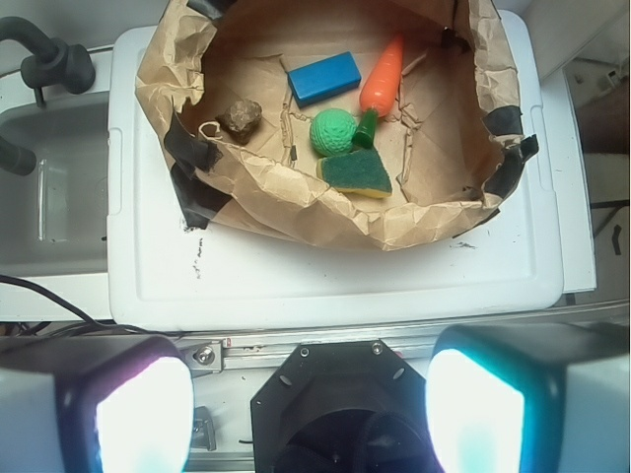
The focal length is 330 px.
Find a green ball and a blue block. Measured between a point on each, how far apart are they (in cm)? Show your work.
Green ball: pixel (333, 125), depth ≈ 26.8 cm
Blue block: pixel (327, 78), depth ≈ 28.7 cm
Difference across the image ≈ 5.0 cm
Depth difference = 28.7 - 26.8 = 1.9 cm
Total distance = sqrt(difference across the image^2 + depth difference^2) = sqrt(5.0^2 + 1.9^2) = 5.3 cm
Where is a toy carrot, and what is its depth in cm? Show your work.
Position in the image: (378, 96)
Edges: (365, 83), (395, 98)
Span in pixels = sqrt((395 - 365)^2 + (98 - 83)^2) = 34 px
Actual span ≈ 2.9 cm
Depth = focal length * actual span / span in pixels = 330 * 2.9 / 34 = 28.1 cm
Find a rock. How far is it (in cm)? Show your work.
Position in the image: (240, 120)
Edges: (229, 133), (257, 103)
Span in pixels = sqrt((257 - 229)^2 + (133 - 103)^2) = 41 px
Actual span ≈ 3.6 cm
Depth = focal length * actual span / span in pixels = 330 * 3.6 / 41 = 29.0 cm
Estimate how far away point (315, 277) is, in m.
0.289
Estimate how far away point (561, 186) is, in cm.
28.6
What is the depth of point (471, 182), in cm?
27.9
